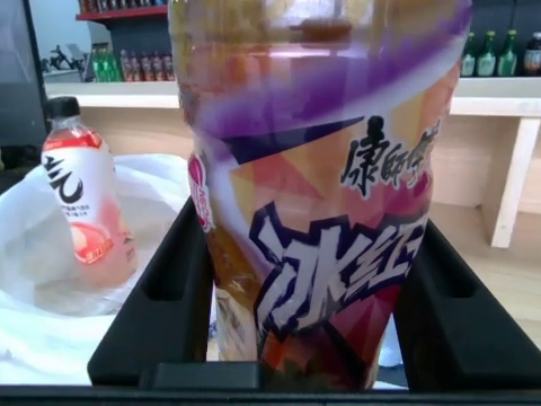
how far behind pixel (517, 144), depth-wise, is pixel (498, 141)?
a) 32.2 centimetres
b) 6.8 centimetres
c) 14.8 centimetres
b
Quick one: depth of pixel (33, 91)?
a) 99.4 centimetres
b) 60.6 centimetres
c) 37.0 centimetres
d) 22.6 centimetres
b
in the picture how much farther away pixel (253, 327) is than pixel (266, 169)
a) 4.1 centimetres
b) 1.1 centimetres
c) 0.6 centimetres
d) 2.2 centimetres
d
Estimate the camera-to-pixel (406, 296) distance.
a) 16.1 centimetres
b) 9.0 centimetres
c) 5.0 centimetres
b
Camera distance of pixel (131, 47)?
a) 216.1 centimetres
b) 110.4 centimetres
a
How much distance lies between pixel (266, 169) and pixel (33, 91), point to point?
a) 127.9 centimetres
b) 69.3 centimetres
b
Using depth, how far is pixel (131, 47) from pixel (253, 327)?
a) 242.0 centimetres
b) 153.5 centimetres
a
